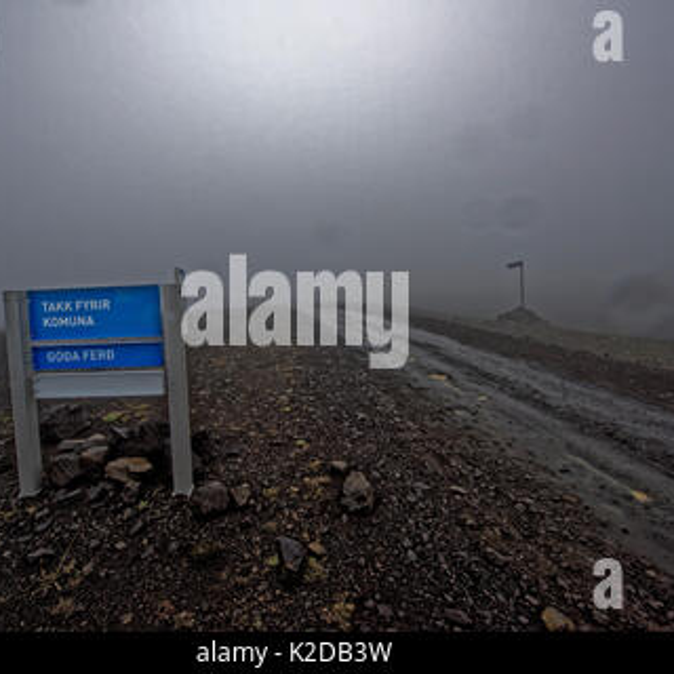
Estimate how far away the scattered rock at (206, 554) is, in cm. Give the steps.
Endpoints: (189, 554), (223, 554)
True size ≈ 30.4 cm
Apparent size = 223 - 189 = 34 px
Focal length ≈ 310 px
Distance from the camera = focal length × true size / apparent size = 310 × 30.4 / 34 = 277.2 cm
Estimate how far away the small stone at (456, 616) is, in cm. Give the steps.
Endpoints: (443, 612), (471, 623)
True size ≈ 22.1 cm
Apparent size = √((471 - 443)² + (623 - 612)²) = 30 px
Distance from the camera = focal length × true size / apparent size = 310 × 22.1 / 30 = 228.4 cm
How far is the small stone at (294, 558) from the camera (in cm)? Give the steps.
Endpoints: (287, 536), (294, 581)
True size ≈ 39.2 cm
Apparent size = √((294 - 287)² + (581 - 536)²) = 46 px
Distance from the camera = focal length × true size / apparent size = 310 × 39.2 / 46 = 264.2 cm
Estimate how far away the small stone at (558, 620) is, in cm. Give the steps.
Endpoints: (542, 610), (574, 630)
True size ≈ 27.4 cm
Apparent size = √((574 - 542)² + (630 - 610)²) = 38 px
Distance from the camera = focal length × true size / apparent size = 310 × 27.4 / 38 = 223.5 cm
